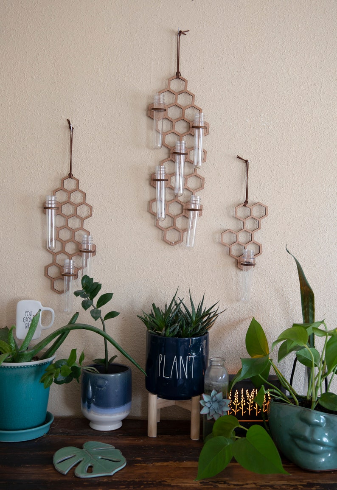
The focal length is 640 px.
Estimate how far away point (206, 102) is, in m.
1.585
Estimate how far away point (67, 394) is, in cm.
158.5
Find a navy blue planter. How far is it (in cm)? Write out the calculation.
Pixel: (176, 365)
Endpoints: (163, 397), (189, 337)
Size in the image = √((189 − 163)² + (397 − 337)²) = 65 px
True size ≈ 14.9 cm
Depth = focal length × true size / size in the image = 640 × 14.9 / 65 = 146.7 cm
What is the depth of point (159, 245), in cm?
159.1
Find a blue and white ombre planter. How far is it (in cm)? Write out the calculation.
Pixel: (106, 396)
Endpoints: (101, 429), (112, 364)
Size in the image = √((112 − 101)² + (429 − 364)²) = 66 px
True size ≈ 15.4 cm
Depth = focal length × true size / size in the image = 640 × 15.4 / 66 = 149.3 cm
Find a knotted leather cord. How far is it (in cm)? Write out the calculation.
Pixel: (71, 147)
Endpoints: (68, 119), (71, 178)
Size in the image = √((71 − 68)² + (178 − 119)²) = 59 px
True size ≈ 14.5 cm
Depth = focal length × true size / size in the image = 640 × 14.5 / 59 = 157.3 cm
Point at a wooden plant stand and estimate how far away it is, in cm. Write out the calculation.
Pixel: (181, 403)
Endpoints: (147, 411), (199, 415)
Size in the image = √((199 − 147)² + (415 − 411)²) = 52 px
True size ≈ 12.0 cm
Depth = focal length × true size / size in the image = 640 × 12.0 / 52 = 147.7 cm
